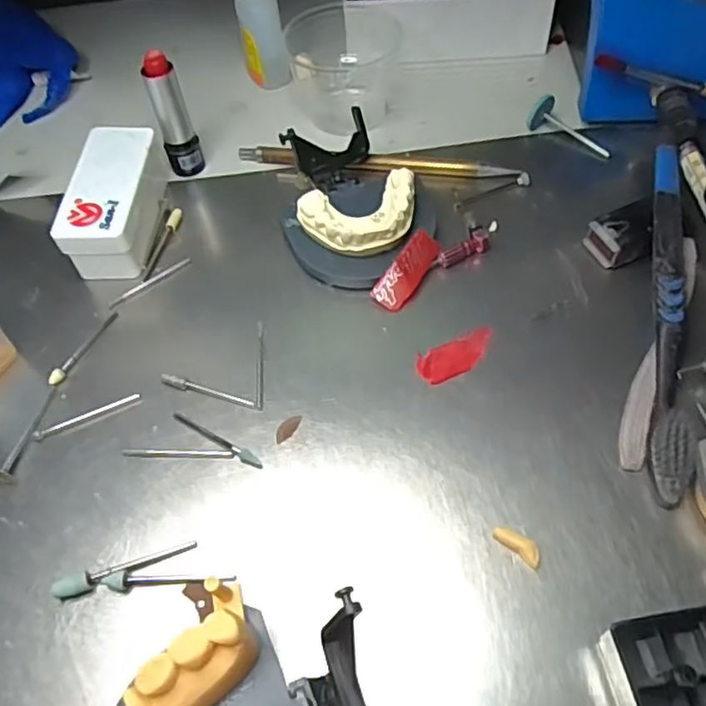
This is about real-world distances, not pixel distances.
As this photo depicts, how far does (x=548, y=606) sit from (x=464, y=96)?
294 millimetres

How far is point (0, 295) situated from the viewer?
30.6 cm

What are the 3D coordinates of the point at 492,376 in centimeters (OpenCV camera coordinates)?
(5.7, 1.0, 26.2)

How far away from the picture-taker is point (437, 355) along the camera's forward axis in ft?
0.88

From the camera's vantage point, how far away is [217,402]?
0.856 ft

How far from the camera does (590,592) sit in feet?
0.69

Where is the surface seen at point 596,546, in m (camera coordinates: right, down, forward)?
(0.084, 0.066, 0.220)

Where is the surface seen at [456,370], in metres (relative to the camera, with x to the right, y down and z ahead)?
(0.043, 0.007, 0.264)

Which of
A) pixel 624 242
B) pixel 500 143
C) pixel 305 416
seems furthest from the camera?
pixel 500 143

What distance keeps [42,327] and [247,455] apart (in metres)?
0.12

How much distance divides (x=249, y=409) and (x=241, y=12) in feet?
0.81

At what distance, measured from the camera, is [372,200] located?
30.4cm

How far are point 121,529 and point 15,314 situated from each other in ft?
0.41

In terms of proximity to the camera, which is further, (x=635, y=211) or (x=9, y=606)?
(x=635, y=211)

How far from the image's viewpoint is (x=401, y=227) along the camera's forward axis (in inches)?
11.23

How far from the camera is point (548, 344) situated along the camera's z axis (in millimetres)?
271

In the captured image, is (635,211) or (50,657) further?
(635,211)

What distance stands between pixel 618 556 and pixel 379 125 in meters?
0.26

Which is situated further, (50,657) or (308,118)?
(308,118)

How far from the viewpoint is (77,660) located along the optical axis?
0.690 ft

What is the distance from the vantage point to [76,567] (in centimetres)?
22.5

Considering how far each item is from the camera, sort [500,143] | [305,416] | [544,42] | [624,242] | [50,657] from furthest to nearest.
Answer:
[544,42] > [500,143] > [624,242] > [305,416] > [50,657]

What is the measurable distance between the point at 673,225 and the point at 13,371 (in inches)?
11.63
